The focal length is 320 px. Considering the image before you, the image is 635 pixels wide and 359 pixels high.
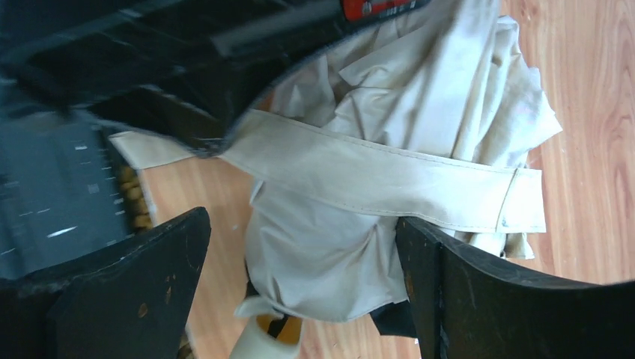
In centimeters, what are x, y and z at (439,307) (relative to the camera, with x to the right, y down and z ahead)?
(3.7, 3.9, 9.5)

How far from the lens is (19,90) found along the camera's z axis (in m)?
0.061

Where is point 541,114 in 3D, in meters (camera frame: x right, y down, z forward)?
(0.096, -0.027, 0.135)

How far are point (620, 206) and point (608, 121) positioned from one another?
76mm

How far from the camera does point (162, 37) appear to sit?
0.061 meters

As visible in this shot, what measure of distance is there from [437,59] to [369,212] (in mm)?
65

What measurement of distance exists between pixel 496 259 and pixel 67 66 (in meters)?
0.111

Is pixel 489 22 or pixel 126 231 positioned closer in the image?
pixel 489 22

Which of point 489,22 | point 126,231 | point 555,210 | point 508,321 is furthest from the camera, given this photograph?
point 555,210

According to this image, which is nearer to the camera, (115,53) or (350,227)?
(115,53)

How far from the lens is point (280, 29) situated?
0.069m

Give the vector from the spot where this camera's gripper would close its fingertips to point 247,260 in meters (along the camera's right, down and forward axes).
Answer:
(-0.026, 0.022, 0.005)

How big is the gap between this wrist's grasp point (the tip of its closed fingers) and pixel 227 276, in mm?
66

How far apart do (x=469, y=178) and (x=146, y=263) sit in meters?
0.120

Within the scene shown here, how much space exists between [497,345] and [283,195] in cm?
9.4

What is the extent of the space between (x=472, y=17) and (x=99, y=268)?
151 millimetres

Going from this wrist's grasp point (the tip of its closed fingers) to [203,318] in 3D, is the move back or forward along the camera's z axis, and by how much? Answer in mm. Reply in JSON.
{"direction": "forward", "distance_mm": 30}

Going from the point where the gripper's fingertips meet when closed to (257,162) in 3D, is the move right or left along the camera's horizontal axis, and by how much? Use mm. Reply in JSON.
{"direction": "left", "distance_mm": 20}

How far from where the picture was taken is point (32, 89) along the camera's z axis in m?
0.063

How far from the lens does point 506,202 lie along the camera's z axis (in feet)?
0.435

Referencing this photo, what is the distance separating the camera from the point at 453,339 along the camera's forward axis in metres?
0.086

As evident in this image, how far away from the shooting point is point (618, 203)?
10.91 inches

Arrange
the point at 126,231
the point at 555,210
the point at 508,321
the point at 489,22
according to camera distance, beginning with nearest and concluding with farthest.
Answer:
the point at 508,321 → the point at 489,22 → the point at 126,231 → the point at 555,210

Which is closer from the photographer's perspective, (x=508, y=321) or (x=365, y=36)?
(x=508, y=321)

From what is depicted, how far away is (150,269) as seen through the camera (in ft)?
0.316

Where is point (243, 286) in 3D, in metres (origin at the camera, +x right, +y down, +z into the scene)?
(-0.041, 0.063, 0.184)

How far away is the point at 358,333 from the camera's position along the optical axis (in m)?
0.210
